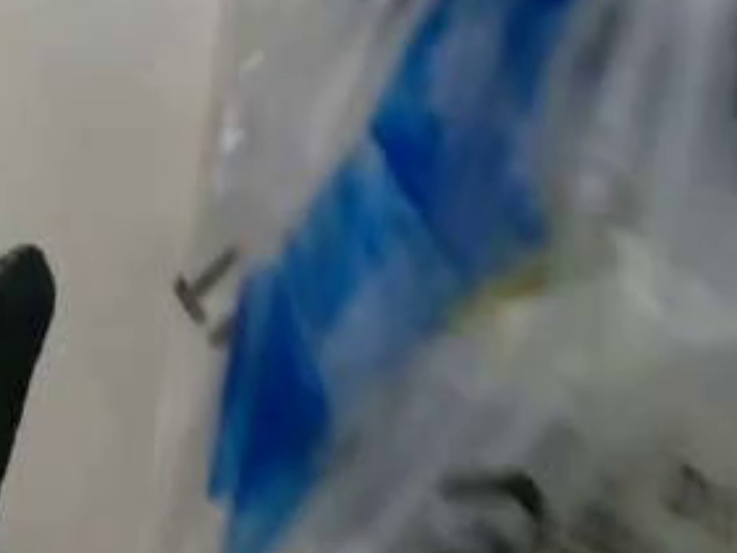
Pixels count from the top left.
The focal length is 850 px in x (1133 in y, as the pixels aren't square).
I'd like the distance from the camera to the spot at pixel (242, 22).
About 14.6 inches.
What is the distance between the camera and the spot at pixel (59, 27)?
It's about 20.7 inches away.
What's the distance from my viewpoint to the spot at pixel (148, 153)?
The camera is 20.0 inches from the spot at pixel (148, 153).
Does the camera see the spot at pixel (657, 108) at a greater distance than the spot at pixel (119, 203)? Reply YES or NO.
NO
